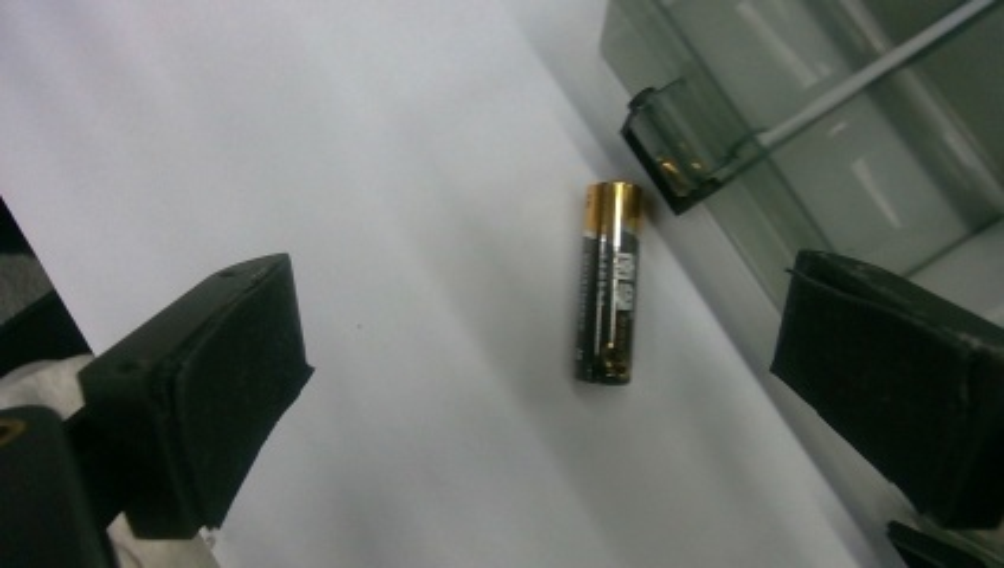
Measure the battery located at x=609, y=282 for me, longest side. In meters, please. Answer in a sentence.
The estimated length of the battery located at x=609, y=282 is 0.048 m.
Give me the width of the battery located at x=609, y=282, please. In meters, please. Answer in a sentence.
The breadth of the battery located at x=609, y=282 is about 0.013 m.
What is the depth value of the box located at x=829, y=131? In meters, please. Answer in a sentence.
The box located at x=829, y=131 is at a depth of 0.133 m.
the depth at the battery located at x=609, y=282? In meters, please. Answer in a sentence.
The distance between the lens and the battery located at x=609, y=282 is 0.123 m.
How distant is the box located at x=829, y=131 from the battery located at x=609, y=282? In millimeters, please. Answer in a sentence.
The real-world distance between the battery located at x=609, y=282 and the box located at x=829, y=131 is approximately 72 mm.
